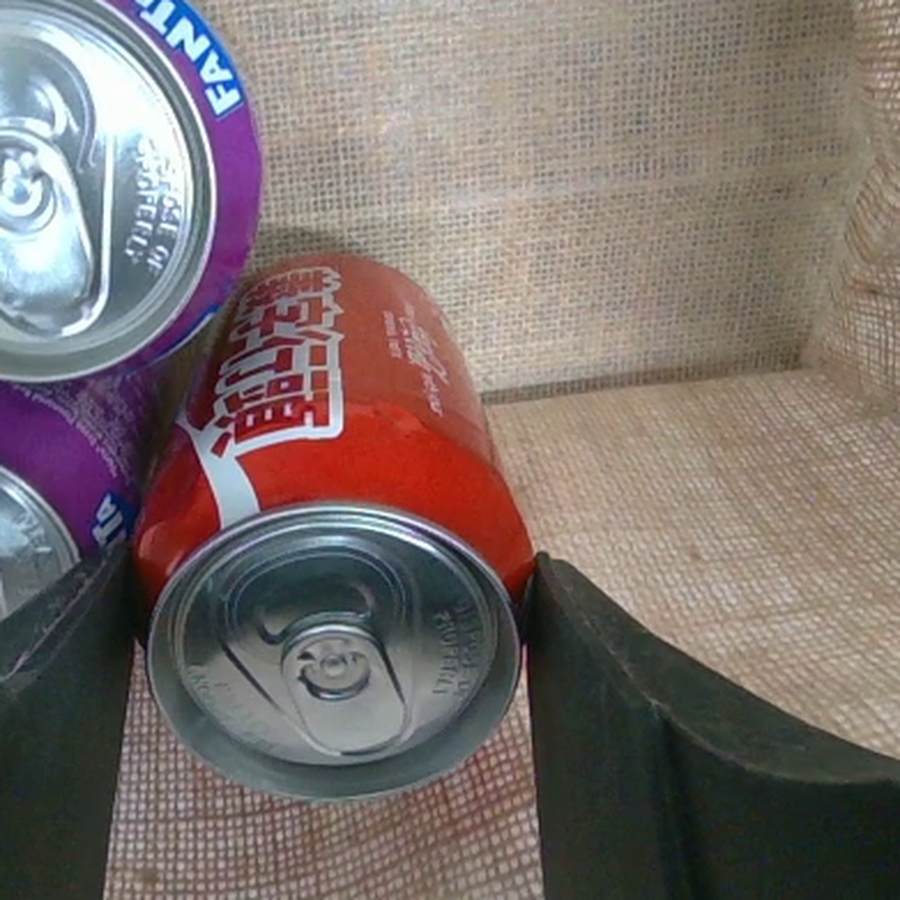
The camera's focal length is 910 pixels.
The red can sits 4.6 in from the camera.
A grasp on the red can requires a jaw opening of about 2.1 in.
